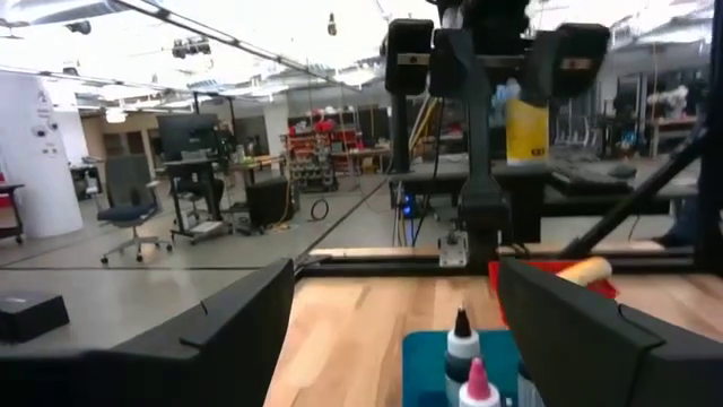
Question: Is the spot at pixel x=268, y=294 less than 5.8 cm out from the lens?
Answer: no

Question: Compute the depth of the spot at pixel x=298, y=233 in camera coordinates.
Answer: roughly 418.4 cm

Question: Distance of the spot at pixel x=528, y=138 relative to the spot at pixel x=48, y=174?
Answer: roughly 582.3 cm

